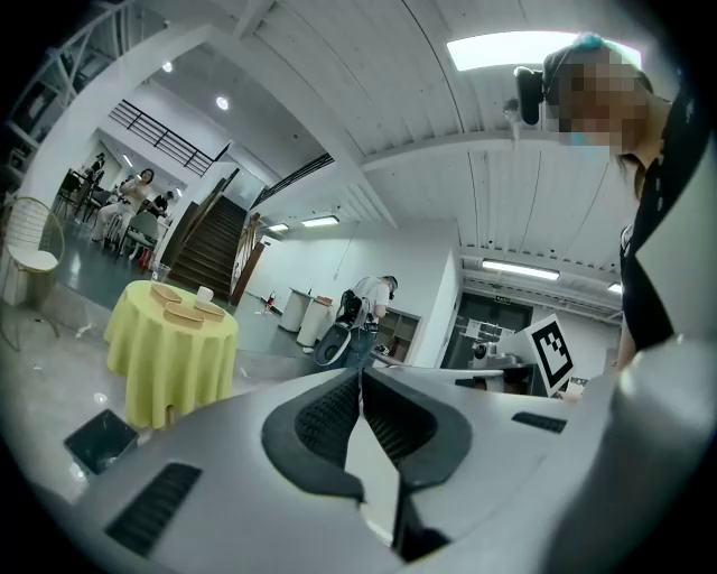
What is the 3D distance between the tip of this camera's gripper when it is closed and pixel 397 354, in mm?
2079

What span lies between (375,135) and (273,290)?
13.780 feet

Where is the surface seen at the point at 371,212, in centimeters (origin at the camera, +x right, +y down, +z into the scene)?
(25.2, -138.3, 299.3)

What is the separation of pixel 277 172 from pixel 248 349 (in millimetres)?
7580

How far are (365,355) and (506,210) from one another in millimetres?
2419

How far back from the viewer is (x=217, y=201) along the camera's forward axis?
4330 mm

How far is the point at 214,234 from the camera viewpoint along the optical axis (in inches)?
131.90

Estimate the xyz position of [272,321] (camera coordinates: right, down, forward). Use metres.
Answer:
(-1.639, 0.665, 3.041)

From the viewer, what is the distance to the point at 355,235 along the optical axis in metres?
3.322

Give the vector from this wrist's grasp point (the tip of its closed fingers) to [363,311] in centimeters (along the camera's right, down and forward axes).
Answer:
(4.6, 17.6, 147.3)

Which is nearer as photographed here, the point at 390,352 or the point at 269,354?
the point at 269,354

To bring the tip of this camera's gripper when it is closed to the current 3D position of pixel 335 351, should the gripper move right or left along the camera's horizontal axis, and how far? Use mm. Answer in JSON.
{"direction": "left", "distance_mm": 237}

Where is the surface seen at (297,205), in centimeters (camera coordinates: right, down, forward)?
(-142.0, -191.3, 365.0)

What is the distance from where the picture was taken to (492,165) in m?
1.213

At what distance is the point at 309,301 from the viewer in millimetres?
3092

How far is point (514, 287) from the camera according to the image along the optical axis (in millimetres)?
2719

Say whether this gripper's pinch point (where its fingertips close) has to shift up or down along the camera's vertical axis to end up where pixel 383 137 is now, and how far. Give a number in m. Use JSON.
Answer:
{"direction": "up", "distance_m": 1.691}

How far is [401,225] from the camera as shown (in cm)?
275.4

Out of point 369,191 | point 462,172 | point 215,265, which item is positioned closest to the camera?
point 462,172

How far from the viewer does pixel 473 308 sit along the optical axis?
152.31 inches

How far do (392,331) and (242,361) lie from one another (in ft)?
5.596

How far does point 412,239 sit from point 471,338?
3.040 meters

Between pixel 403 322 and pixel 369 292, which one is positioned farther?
pixel 403 322

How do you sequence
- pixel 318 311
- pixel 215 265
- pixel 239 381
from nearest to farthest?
pixel 239 381
pixel 318 311
pixel 215 265

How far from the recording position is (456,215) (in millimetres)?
2141

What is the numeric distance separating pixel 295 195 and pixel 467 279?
175.42 inches

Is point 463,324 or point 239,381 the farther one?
point 463,324
